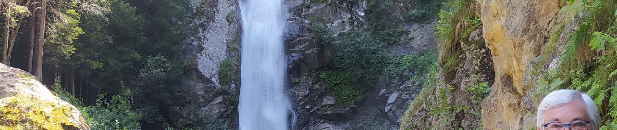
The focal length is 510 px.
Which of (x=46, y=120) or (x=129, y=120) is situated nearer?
(x=46, y=120)

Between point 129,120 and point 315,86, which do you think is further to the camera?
point 315,86

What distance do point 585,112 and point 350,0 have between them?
22.8m

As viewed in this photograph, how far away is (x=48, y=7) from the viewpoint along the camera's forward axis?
17.8 meters

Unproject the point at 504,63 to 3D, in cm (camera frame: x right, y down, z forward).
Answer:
(218, -1, 554)

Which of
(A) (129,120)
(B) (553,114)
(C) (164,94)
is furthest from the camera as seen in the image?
(C) (164,94)

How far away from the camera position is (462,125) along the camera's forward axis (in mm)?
8345

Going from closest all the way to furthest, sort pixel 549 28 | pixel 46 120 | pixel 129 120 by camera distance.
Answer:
pixel 549 28 → pixel 46 120 → pixel 129 120

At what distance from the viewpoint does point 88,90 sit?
21516 mm

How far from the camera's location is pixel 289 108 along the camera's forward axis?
2330 cm

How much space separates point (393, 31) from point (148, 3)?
34.2ft

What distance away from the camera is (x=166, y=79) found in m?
21.1

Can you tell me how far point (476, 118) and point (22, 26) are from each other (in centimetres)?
1714

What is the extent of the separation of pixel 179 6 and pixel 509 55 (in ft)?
59.8

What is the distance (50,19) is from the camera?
669 inches

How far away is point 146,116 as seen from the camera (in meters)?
20.2

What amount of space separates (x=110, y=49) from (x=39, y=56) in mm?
3630

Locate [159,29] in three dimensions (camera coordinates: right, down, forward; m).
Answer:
(-6.19, -1.47, 21.83)

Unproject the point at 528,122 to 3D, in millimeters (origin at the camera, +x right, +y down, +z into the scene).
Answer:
(1829, 473, 4122)

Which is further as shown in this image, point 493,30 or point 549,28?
point 493,30

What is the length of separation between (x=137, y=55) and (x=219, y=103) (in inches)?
159

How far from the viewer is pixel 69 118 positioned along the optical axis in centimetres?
1100

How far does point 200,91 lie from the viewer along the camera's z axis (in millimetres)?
22169
